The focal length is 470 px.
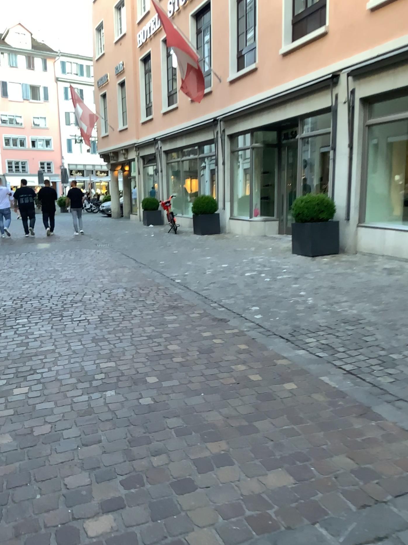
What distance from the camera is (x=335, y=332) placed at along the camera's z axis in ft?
13.4

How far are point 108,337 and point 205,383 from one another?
1.30 meters

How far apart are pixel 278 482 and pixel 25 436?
1308 millimetres

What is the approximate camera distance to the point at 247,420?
8.27 feet

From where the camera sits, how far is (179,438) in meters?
2.34

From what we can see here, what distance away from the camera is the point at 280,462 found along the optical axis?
6.92 feet

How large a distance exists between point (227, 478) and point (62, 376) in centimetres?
160

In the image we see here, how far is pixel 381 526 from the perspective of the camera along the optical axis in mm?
1704

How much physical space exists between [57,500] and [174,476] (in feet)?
1.58

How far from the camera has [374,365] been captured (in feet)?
10.9

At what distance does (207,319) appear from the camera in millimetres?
4576

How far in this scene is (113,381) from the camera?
3.08 metres

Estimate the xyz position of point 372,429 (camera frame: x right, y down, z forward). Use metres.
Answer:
(0.87, 0.81, 2.42)

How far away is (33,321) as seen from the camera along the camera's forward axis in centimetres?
461

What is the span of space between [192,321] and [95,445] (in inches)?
89.8

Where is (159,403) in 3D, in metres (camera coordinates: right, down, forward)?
(-0.26, 0.77, 2.75)

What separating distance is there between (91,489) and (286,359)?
75.0 inches

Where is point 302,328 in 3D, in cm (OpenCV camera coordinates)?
(89, 50, 423)
